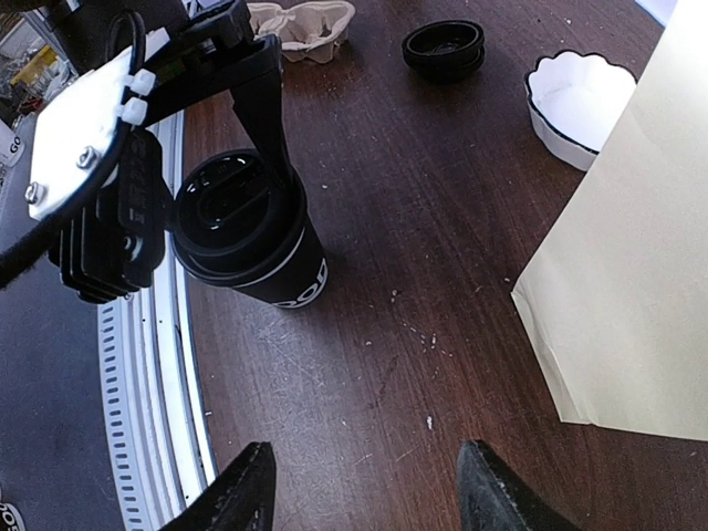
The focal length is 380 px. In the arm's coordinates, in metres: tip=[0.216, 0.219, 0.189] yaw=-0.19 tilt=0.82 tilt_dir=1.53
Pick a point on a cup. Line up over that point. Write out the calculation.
Cup: pixel (245, 237)
Going straight down, the gripper lands at: (406, 430)
Error right in the image ≈ -0.071 m
Error up in the image ≈ 0.103 m
Image right, in the arm's axes = (cos(yaw), sin(yaw)) = (cos(-0.19), sin(-0.19)) = (0.982, -0.189)
Image up, in the arm's axes = (-sin(yaw), cos(yaw)) = (0.189, 0.982)
Move = error right × image right + error up × image up = -0.071 × (0.982, -0.189) + 0.103 × (0.189, 0.982) = (-0.050, 0.115) m
New position = tip + move = (0.216, 0.219) + (-0.050, 0.115) = (0.166, 0.334) m
Length of the move = √((-0.050)² + 0.115²) = 0.125 m
Lined up before the move (within 0.02 m)? 0.125 ≥ 0.02, so no
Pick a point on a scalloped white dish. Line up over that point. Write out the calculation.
Scalloped white dish: pixel (579, 93)
Going straight down, the gripper lands at: (406, 430)
Error right in the image ≈ 0.209 m
Error up in the image ≈ 0.298 m
Image right, in the arm's axes = (cos(yaw), sin(yaw)) = (cos(-0.19), sin(-0.19)) = (0.982, -0.189)
Image up, in the arm's axes = (-sin(yaw), cos(yaw)) = (0.189, 0.982)
Move = error right × image right + error up × image up = 0.209 × (0.982, -0.189) + 0.298 × (0.189, 0.982) = (0.262, 0.253) m
New position = tip + move = (0.216, 0.219) + (0.262, 0.253) = (0.478, 0.472) m
Length of the move = √(0.262² + 0.253²) = 0.364 m
Lined up before the move (within 0.02 m)? 0.364 ≥ 0.02, so no
